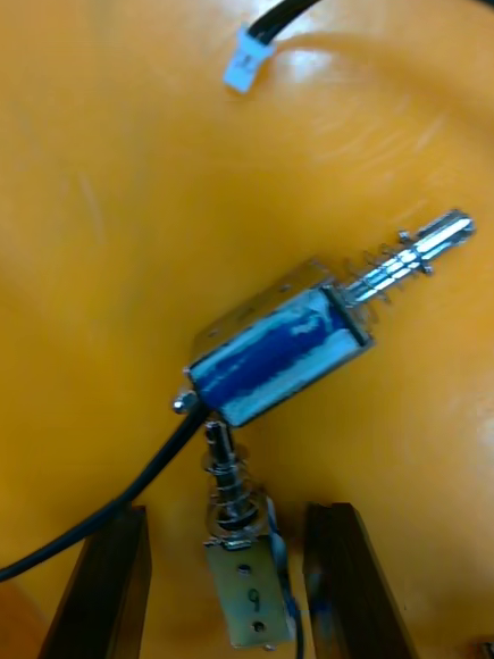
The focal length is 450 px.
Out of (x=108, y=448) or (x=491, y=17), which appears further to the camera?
(x=108, y=448)

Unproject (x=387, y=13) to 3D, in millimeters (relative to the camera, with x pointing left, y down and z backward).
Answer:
(-22, -50, -68)

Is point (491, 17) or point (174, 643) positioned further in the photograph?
point (174, 643)

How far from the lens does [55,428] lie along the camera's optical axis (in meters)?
0.095

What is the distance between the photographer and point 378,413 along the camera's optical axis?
0.306 ft

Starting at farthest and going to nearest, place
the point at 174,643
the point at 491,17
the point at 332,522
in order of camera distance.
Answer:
the point at 174,643, the point at 332,522, the point at 491,17

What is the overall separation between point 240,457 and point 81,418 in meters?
0.035

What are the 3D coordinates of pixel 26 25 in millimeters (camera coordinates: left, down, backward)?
(36, -50, -69)

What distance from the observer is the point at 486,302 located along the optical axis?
8.5 centimetres

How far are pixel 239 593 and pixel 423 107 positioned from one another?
97 mm

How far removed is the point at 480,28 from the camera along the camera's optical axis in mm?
69

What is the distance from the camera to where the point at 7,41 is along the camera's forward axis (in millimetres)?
69

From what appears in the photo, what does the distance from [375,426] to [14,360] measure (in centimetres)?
7.6

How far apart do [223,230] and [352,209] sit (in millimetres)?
23

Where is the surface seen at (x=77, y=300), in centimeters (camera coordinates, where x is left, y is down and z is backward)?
(3.3, -0.6, -8.5)

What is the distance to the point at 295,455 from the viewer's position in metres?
0.097

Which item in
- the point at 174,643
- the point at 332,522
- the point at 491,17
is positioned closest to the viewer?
the point at 491,17

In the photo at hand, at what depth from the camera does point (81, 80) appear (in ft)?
0.235

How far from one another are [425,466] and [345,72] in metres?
0.079

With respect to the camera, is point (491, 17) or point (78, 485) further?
point (78, 485)

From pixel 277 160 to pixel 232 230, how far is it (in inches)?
0.57

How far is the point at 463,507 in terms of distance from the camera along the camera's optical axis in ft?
0.333

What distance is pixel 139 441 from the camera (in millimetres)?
96
